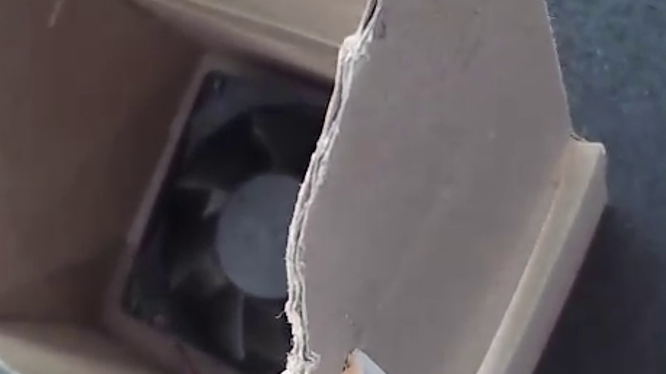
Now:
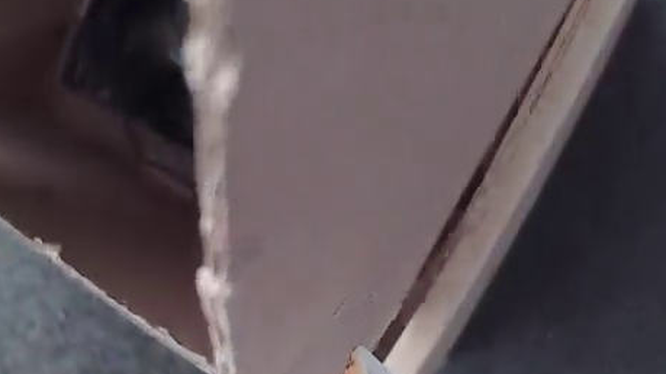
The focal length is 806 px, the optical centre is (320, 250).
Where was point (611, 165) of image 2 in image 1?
out of view
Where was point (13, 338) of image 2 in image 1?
out of view
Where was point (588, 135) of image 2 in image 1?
[561, 354]
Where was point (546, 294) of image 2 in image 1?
out of view
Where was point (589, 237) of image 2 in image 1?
out of view
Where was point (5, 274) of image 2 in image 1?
out of view
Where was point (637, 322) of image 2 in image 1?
out of view
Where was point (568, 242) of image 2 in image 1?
out of view
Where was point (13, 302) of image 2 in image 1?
out of view
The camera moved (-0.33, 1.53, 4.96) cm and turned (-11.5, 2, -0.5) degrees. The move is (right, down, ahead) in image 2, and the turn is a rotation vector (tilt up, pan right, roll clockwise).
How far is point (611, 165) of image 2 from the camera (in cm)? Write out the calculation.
Same point in image 1: out of view, so can't triangulate
Estimated depth ≈ 20.7 cm
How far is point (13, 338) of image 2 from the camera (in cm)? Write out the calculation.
Same point in image 1: out of view, so can't triangulate
Estimated depth ≈ 28.1 cm
